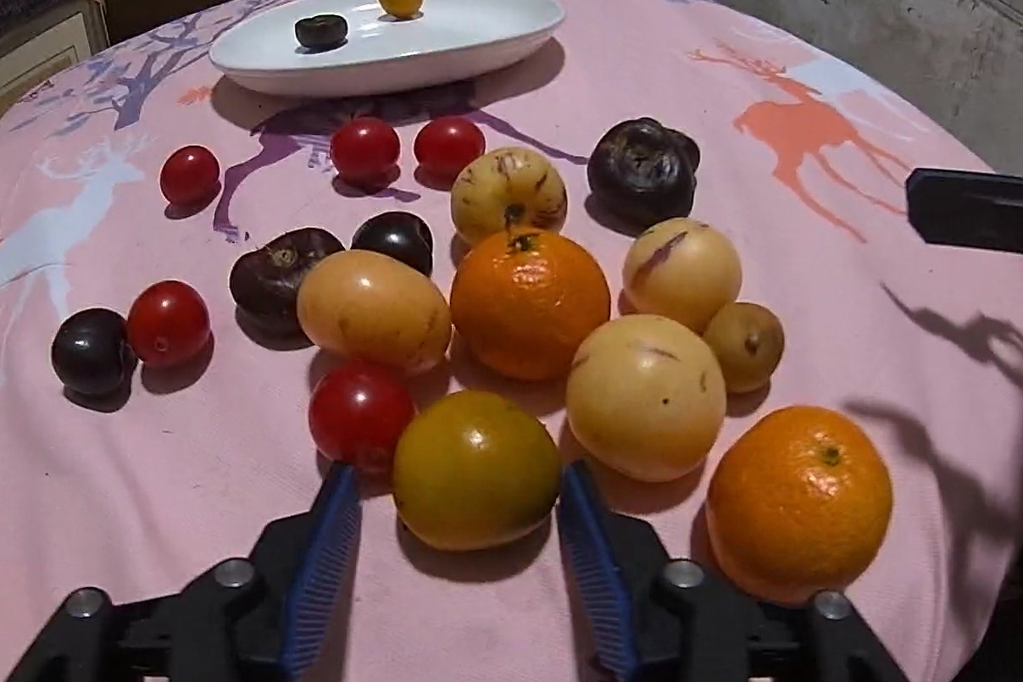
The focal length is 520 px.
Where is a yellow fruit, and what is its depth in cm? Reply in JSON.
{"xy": [475, 462], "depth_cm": 10.3}
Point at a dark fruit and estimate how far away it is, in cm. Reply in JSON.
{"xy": [401, 237], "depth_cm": 16.6}
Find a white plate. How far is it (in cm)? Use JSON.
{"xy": [471, 27], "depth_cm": 36.4}
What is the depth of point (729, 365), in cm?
13.4
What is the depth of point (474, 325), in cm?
14.0
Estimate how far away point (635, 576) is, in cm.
7.7
